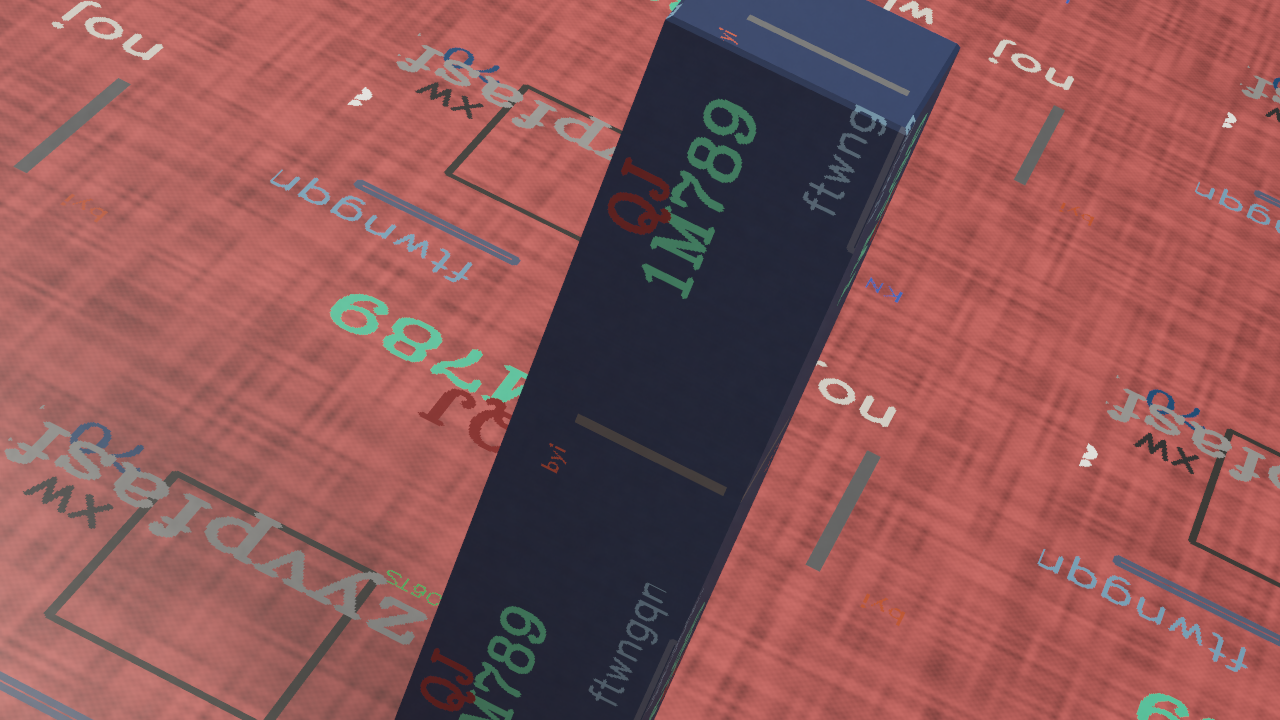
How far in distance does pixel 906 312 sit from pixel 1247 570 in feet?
0.377

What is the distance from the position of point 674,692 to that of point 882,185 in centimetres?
19.7

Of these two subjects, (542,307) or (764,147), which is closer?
(764,147)

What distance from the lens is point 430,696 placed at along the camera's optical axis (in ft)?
1.935

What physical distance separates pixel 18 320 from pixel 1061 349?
11.42 inches

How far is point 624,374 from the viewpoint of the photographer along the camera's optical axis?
21.21 inches

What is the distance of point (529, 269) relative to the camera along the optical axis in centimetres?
77.9

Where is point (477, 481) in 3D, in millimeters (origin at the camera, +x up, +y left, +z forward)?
(-28, 38, 704)

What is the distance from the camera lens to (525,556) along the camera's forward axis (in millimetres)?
566

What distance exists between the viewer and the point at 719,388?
0.534 meters

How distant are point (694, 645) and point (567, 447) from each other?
0.144 metres

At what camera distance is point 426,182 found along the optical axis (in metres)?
0.795

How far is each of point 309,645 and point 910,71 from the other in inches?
8.05

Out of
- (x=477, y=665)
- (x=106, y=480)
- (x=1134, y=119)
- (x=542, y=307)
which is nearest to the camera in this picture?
(x=477, y=665)

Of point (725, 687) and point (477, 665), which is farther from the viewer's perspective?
point (725, 687)

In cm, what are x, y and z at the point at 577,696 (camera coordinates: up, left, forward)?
(-6.4, 1.2, 57.8)

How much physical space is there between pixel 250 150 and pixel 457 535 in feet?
0.473

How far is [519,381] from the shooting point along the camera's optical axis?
740 millimetres

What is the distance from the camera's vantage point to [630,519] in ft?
1.817

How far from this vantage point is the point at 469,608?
1.890ft

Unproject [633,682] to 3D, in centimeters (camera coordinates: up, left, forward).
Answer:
(-6.0, 0.1, 57.2)

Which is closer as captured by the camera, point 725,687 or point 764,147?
point 764,147

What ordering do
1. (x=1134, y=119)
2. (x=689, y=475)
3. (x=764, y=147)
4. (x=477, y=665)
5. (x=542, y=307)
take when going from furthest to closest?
(x=1134, y=119), (x=542, y=307), (x=477, y=665), (x=689, y=475), (x=764, y=147)
